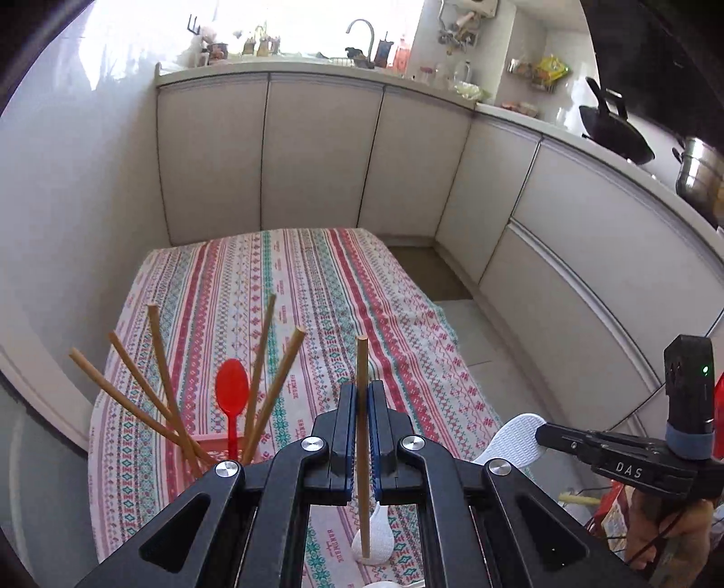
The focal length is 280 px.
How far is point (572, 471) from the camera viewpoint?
607mm

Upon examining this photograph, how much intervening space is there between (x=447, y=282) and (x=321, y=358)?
914 mm

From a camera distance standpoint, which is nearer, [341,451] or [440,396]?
[341,451]

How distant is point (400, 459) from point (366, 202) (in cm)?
112.9

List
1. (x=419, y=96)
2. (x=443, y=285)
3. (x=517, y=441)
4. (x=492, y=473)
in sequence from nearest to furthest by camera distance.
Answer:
(x=492, y=473)
(x=517, y=441)
(x=419, y=96)
(x=443, y=285)

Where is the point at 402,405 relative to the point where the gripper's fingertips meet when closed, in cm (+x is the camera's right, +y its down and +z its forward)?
(5.4, 8.7, 23.9)

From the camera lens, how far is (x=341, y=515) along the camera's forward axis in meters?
0.25

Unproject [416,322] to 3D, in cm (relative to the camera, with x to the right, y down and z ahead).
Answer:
(9.5, 0.8, 49.6)

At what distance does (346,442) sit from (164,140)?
109.9 cm

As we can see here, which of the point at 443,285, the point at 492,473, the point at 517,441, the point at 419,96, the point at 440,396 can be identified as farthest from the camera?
the point at 443,285

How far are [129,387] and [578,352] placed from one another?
3.322 feet

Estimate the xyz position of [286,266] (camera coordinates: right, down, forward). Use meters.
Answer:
(-0.156, -0.104, 0.545)

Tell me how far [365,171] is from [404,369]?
2.798 feet

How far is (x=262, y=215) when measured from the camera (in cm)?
98.4

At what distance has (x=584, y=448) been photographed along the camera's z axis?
0.453 feet

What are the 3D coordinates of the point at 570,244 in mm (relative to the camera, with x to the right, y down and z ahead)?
(591, -209, 615)

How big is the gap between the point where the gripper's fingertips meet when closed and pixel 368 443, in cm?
2.6

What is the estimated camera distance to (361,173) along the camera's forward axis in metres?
0.97

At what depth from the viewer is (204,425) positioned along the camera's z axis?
0.29 meters

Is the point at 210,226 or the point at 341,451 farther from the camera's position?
the point at 210,226

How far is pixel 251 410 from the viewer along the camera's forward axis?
0.19 metres

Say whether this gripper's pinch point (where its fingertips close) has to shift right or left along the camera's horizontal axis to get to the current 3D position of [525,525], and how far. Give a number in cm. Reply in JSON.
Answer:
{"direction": "right", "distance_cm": 3.4}

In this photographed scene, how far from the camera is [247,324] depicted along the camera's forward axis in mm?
425

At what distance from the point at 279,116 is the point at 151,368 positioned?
0.86 m

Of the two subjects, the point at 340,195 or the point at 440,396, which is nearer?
the point at 440,396

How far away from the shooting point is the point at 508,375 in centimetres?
86.2

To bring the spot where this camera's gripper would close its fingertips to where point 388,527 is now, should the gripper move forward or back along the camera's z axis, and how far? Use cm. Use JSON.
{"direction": "forward", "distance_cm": 11.2}
